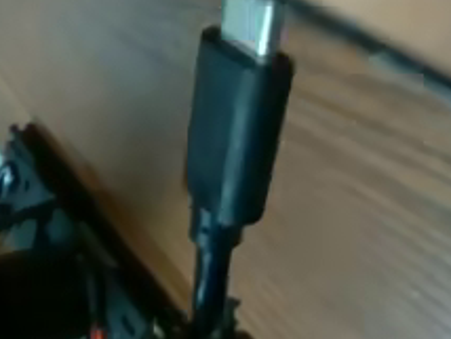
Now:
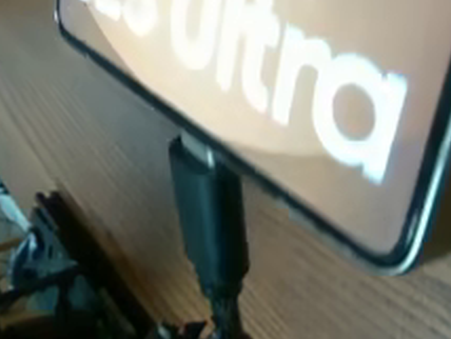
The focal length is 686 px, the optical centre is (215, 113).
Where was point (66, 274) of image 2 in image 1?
[43, 208]
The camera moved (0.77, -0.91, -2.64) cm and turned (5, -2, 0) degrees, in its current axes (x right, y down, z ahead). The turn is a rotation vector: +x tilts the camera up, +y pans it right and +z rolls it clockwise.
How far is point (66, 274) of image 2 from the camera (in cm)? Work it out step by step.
Same point in image 1: (43, 208)
Lens distortion: small
Without the rotation = (43, 208) rotated by (-5, 2, 0) degrees = (66, 269)
Disparity in y = 269 - 274 = -5 px, too small to triangulate
Depth ≈ 50.0 cm
